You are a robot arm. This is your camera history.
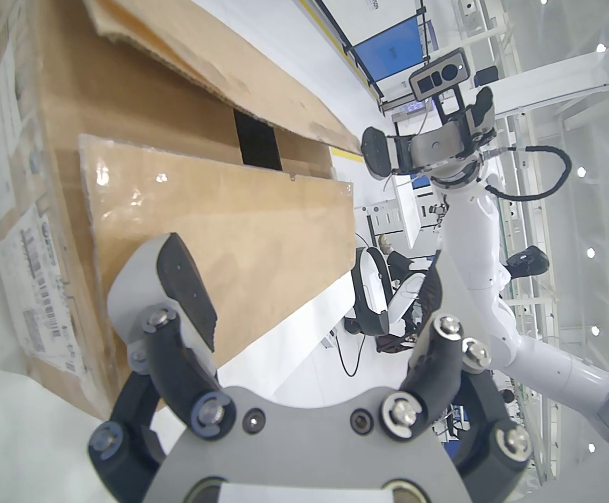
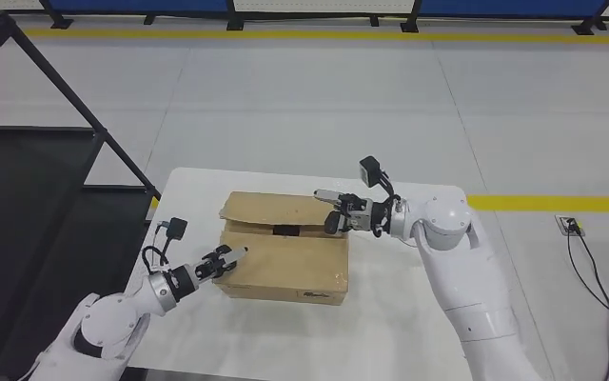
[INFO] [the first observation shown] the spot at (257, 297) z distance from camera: 18.8 cm
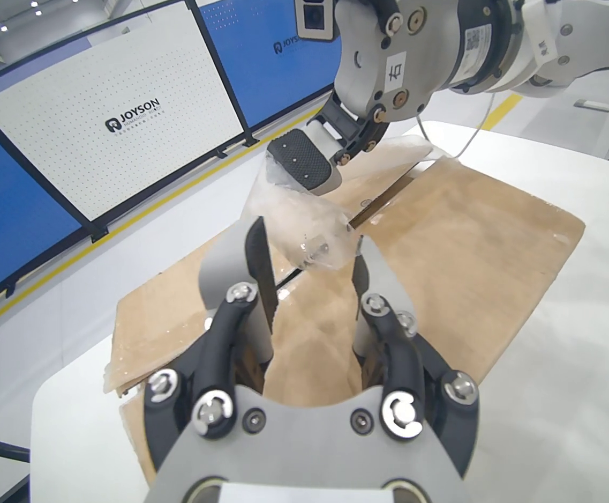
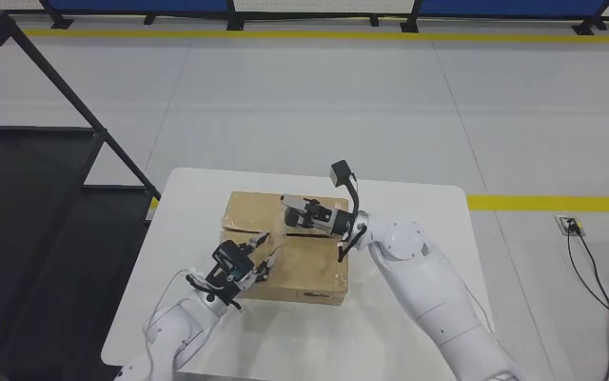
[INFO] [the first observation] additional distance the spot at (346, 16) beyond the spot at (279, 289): 243.8 cm
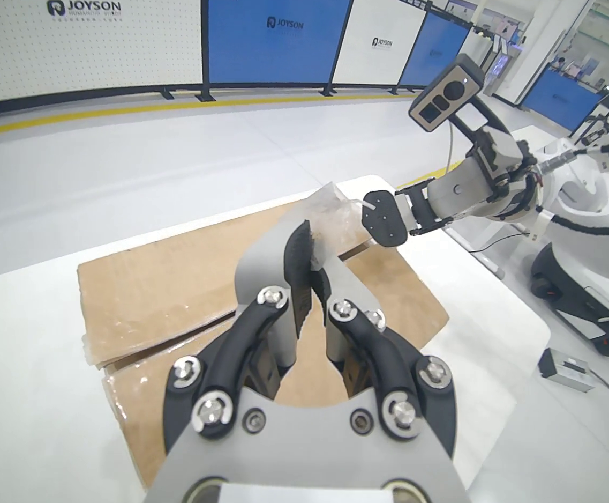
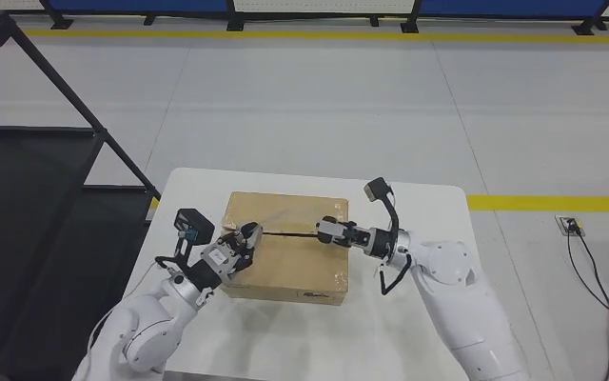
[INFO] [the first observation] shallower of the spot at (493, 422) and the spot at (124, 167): The spot at (493, 422)
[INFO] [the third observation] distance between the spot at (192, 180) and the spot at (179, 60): 88.8 cm
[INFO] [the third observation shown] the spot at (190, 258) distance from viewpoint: 24.8 cm
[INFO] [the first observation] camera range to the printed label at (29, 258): 12.2 cm
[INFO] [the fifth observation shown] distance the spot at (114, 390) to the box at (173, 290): 8.5 cm
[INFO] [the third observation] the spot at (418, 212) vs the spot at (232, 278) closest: The spot at (232, 278)
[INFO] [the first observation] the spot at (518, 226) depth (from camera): 518.4 cm
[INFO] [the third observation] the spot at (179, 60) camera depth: 175.3 cm
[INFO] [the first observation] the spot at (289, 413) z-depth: 6.1 cm
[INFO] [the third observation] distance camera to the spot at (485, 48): 12.9 cm
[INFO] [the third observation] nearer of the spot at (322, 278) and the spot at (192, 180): The spot at (322, 278)
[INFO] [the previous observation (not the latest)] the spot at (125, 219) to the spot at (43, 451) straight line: 120.3 cm
